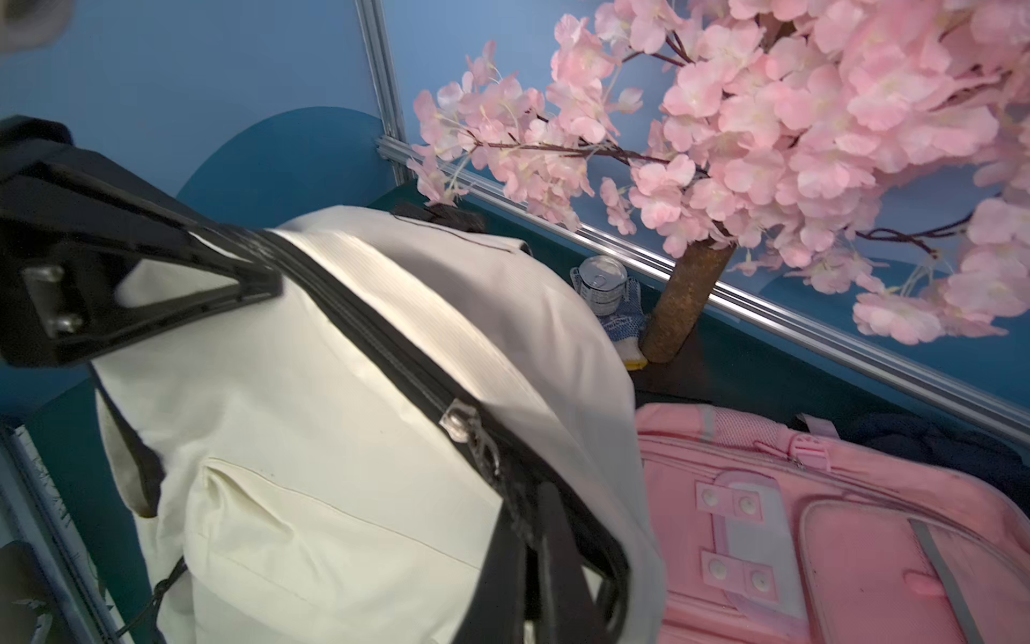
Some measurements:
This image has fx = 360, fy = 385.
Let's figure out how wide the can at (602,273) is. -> Around 0.073 metres across.
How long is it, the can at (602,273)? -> My estimate is 0.102 metres.
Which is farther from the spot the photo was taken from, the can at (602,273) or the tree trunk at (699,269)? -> The can is the more distant one.
